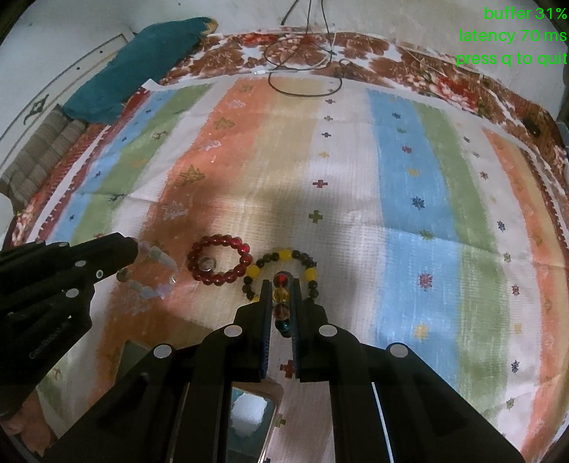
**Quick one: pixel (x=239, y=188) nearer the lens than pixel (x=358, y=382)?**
No.

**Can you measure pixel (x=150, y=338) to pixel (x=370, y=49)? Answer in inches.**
34.7 inches.

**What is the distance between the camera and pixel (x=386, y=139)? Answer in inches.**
13.5 inches.

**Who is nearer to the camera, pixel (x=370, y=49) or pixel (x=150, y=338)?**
Pixel (x=150, y=338).

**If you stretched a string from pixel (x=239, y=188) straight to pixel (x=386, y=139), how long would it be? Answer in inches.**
10.3 inches.

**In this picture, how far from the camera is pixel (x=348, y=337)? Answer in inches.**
2.9 inches.

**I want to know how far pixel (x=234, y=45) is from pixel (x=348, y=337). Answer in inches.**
34.8 inches.

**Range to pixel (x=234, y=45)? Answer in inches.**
23.1 inches.

